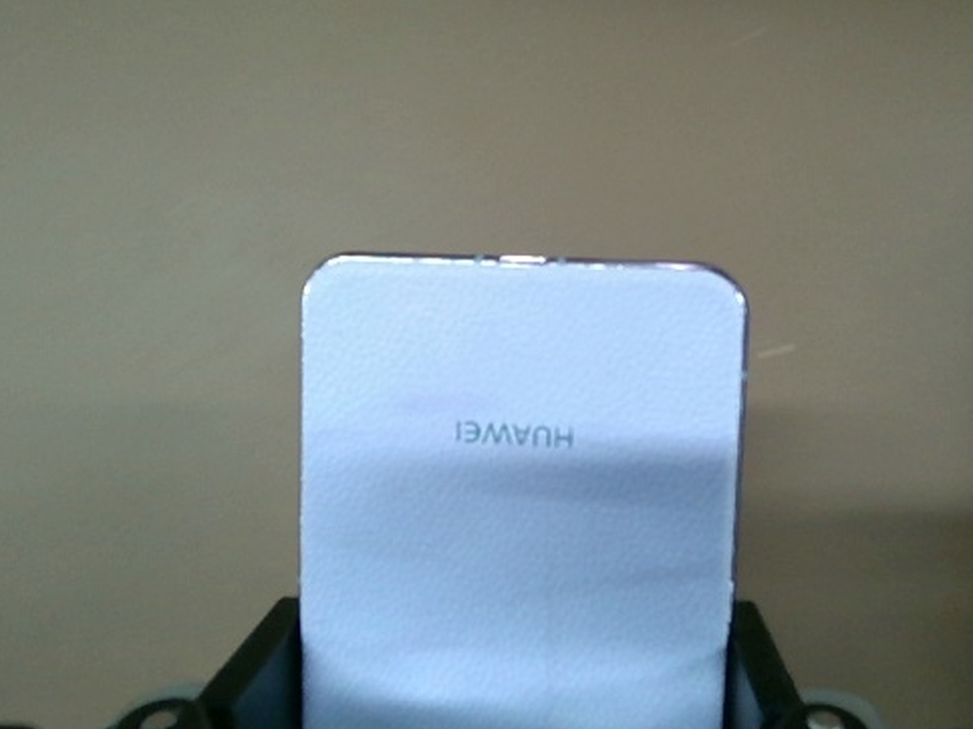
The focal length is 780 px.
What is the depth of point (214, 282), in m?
0.32
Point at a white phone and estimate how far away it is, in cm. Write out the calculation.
Location: (522, 417)
Opposite edges: (303, 492), (733, 515)
Size in pixels = sqrt((733 - 303)^2 + (515 - 492)^2) = 431 px
True size ≈ 7.3 cm
Distance = focal length * true size / size in pixels = 780 * 7.3 / 431 = 13.2 cm
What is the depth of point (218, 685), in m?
0.12
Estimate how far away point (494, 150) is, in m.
0.32
